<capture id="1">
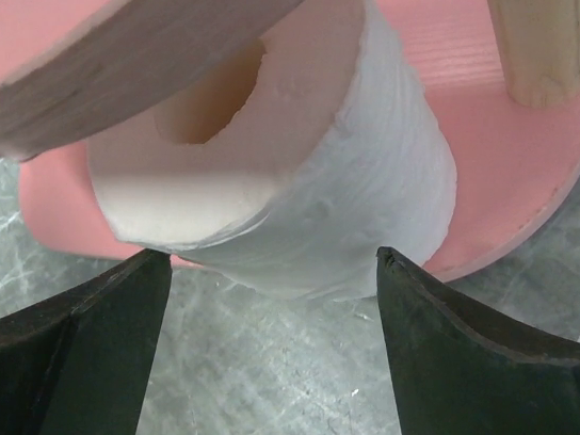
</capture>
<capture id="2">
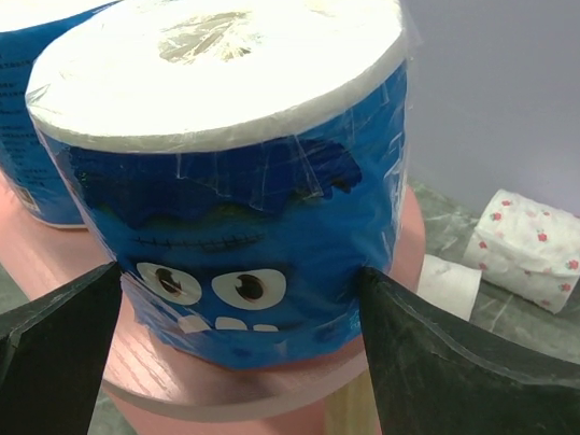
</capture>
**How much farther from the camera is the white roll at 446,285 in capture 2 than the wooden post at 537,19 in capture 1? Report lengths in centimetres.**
35cm

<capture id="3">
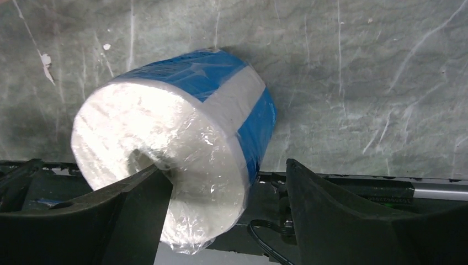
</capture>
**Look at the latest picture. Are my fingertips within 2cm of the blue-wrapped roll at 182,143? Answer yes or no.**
no

